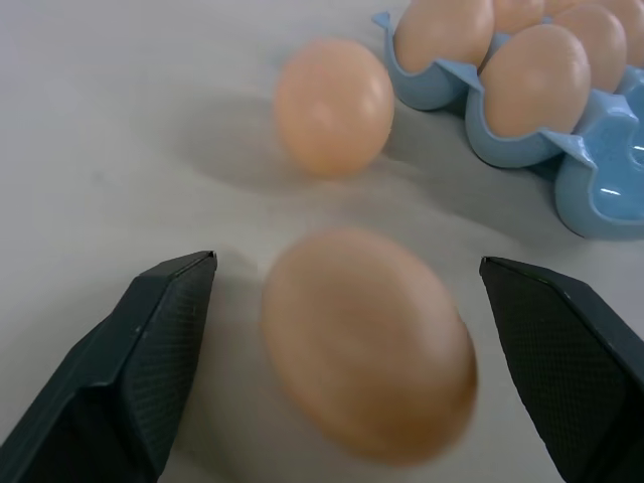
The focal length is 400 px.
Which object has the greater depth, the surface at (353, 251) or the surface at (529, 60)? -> the surface at (529, 60)
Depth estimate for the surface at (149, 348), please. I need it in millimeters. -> 63 mm
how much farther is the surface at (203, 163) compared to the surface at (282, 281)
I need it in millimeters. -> 47 mm
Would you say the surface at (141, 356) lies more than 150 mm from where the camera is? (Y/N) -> N
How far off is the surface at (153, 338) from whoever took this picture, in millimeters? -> 64 mm
